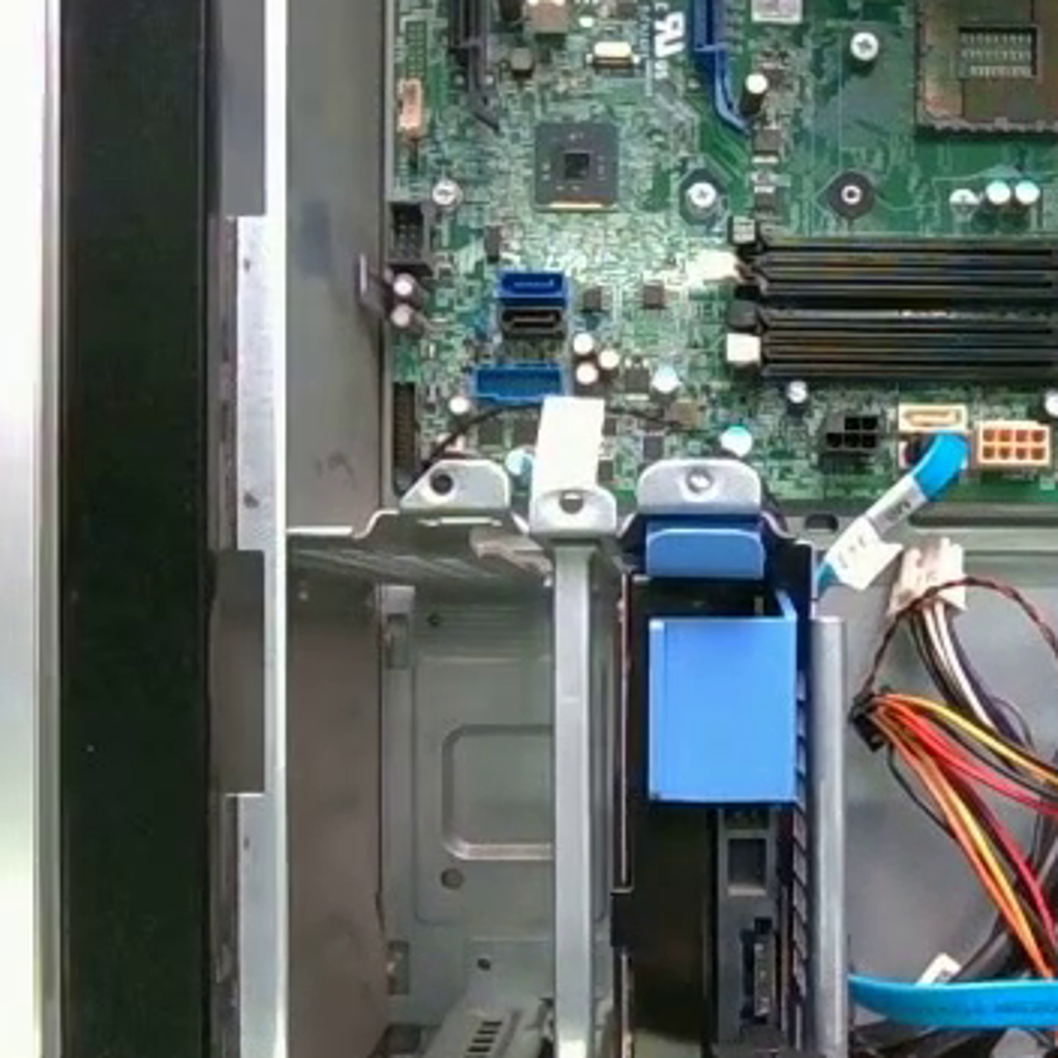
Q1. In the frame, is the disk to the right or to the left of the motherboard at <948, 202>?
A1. Left

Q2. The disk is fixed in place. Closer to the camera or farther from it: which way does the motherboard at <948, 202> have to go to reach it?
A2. Closer

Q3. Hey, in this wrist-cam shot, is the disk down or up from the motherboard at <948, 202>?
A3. Down

